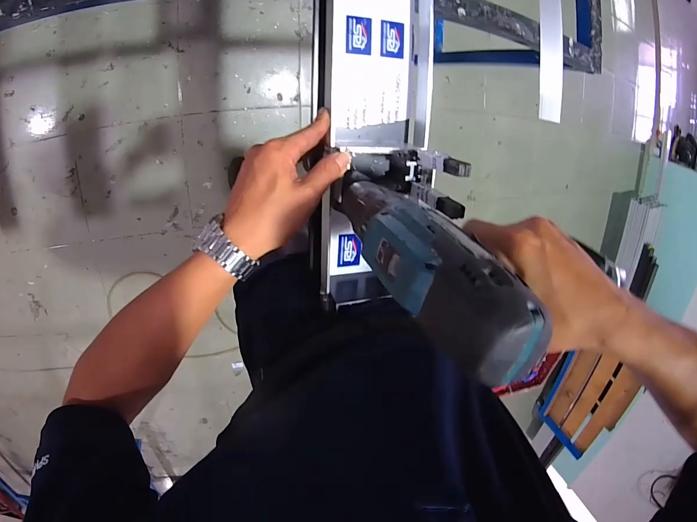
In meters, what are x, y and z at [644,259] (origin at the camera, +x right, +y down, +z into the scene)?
(1.933, 0.023, 1.750)

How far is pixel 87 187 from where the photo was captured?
38.07 inches

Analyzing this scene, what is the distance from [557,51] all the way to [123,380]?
2.367 ft

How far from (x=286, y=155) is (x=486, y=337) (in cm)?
21.3

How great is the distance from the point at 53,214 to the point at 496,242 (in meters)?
1.360

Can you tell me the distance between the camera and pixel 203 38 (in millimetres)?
896

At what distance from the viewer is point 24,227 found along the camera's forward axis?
90.8cm

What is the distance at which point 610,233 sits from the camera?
2204 millimetres

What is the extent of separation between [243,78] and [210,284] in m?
0.987

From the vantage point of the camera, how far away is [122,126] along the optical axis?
0.933m

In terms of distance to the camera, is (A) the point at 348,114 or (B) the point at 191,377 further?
(B) the point at 191,377

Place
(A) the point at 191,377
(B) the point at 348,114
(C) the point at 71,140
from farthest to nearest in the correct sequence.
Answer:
(A) the point at 191,377 → (C) the point at 71,140 → (B) the point at 348,114

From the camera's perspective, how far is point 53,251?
100.6 cm

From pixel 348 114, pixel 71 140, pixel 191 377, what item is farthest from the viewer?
pixel 191 377

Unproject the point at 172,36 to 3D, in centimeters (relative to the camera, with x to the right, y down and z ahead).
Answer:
(-52.9, -69.5, 85.4)

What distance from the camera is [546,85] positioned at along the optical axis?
474 millimetres

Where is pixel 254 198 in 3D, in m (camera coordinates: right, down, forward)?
(-0.074, -0.050, 0.277)

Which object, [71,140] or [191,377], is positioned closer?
[71,140]

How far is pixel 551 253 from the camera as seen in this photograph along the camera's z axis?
0.202m

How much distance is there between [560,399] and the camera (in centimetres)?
255.0

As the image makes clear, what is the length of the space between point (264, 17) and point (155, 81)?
40.3cm

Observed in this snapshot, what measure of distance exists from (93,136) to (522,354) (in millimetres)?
1258
